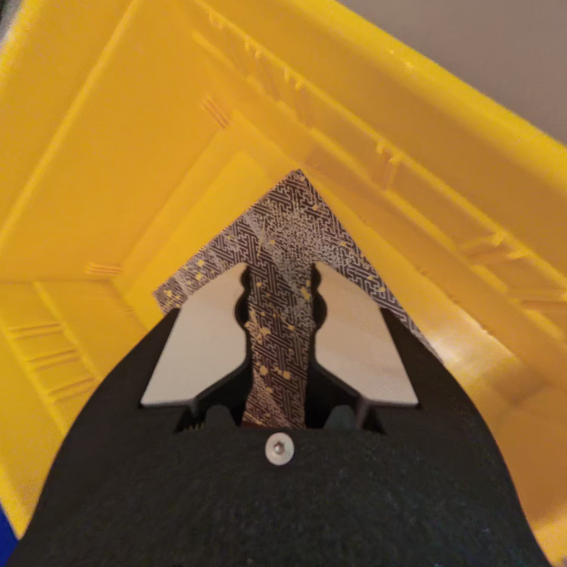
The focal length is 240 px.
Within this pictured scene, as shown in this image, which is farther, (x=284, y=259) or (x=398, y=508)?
(x=284, y=259)

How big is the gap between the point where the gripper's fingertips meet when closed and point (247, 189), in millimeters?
74

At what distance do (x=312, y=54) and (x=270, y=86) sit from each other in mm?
44

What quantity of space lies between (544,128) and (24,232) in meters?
0.303

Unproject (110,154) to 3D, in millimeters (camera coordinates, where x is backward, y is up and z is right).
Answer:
(-148, 80, -107)

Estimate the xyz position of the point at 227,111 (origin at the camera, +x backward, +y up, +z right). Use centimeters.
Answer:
(-17.6, 12.7, -4.1)

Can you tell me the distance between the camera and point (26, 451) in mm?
113

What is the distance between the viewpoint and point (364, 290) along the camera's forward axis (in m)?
0.150

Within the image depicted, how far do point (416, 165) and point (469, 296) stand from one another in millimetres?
79

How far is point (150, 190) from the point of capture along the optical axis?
0.182 metres

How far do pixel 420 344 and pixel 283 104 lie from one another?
11.9 cm

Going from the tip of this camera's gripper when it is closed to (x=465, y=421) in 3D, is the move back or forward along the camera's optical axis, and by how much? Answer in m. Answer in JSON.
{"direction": "back", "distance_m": 0.086}

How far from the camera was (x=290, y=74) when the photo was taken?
0.291 feet

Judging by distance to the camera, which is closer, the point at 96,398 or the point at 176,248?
the point at 96,398

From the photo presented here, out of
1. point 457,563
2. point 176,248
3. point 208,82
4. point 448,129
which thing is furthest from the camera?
point 176,248

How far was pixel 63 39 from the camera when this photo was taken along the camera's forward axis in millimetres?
106

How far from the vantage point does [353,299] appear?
97 mm

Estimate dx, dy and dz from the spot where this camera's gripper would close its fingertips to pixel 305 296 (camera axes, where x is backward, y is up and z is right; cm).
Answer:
(-2.0, -1.9, 1.6)

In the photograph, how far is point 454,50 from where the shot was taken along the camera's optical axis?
139 millimetres

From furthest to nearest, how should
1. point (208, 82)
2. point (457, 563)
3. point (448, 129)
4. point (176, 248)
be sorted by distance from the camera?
point (176, 248), point (208, 82), point (448, 129), point (457, 563)

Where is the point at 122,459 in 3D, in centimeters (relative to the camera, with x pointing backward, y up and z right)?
(-5.1, -3.8, -3.4)

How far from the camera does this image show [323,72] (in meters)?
0.074

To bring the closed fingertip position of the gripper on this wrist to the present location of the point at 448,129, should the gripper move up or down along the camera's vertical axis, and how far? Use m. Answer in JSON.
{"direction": "up", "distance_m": 0.027}

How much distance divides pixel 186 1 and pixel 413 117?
0.124 m

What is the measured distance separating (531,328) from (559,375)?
3.7 cm

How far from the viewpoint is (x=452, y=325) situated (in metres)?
0.139

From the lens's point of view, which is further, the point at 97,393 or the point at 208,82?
the point at 208,82
